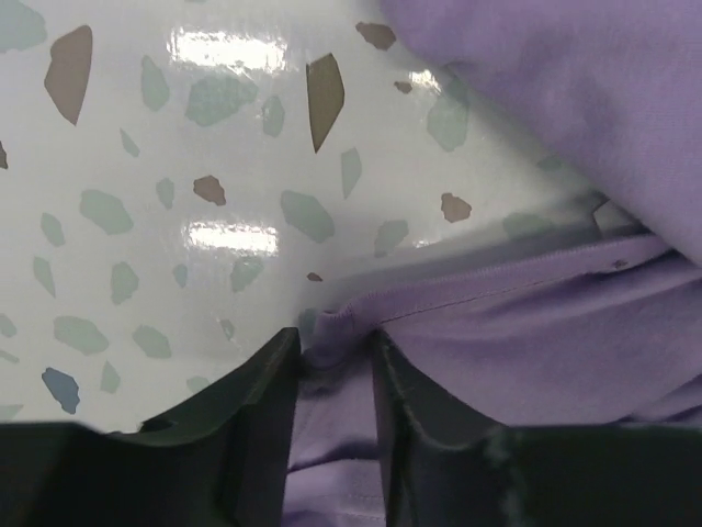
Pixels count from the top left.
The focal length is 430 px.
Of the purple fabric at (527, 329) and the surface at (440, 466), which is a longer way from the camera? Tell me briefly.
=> Farther: the purple fabric at (527, 329)
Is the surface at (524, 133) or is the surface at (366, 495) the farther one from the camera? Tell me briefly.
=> That would be the surface at (366, 495).
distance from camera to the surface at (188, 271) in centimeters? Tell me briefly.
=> Approximately 15 cm.
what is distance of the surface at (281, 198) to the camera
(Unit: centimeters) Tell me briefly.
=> Close to 14 cm.
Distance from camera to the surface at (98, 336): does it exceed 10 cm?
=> Yes
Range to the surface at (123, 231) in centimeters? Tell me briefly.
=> Its depth is about 14 cm.
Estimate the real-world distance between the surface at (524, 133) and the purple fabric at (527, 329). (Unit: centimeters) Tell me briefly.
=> It's about 6 cm.
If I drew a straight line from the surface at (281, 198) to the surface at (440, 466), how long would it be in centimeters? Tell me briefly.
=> 11 cm
